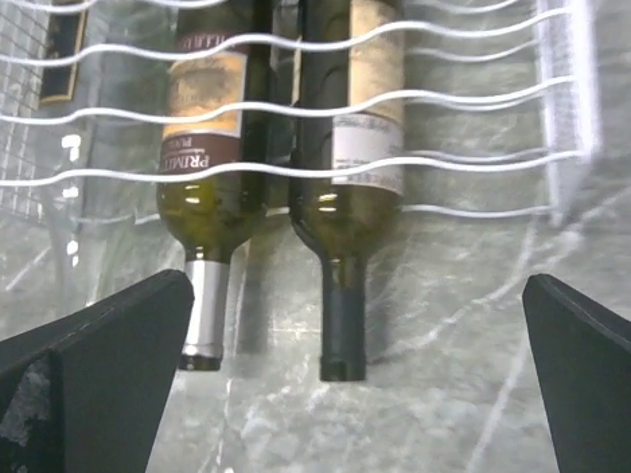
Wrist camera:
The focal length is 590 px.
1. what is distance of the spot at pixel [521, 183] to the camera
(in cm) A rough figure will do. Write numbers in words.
Forty centimetres.
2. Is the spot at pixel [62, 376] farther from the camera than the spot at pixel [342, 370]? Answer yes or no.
No.
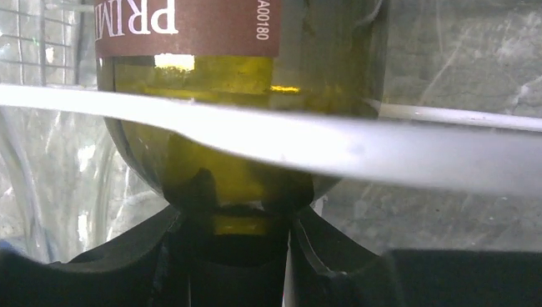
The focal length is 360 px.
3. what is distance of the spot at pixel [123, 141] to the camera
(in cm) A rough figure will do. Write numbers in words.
Nine centimetres.
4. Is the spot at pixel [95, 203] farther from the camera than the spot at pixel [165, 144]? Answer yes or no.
Yes.
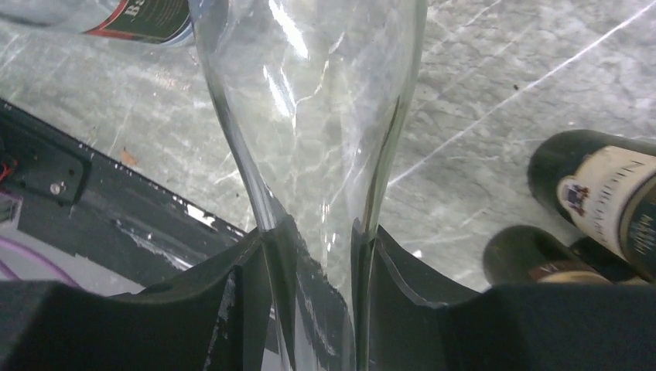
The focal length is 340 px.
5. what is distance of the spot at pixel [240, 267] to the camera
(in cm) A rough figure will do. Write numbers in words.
Nine centimetres.
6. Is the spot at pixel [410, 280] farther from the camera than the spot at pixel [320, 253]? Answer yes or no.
No.
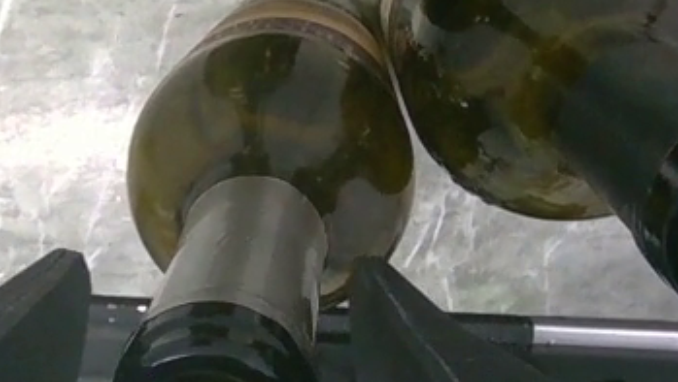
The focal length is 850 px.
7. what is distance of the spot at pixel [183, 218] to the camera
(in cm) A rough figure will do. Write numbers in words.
Nineteen centimetres.
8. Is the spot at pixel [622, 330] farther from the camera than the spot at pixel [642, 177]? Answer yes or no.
Yes.
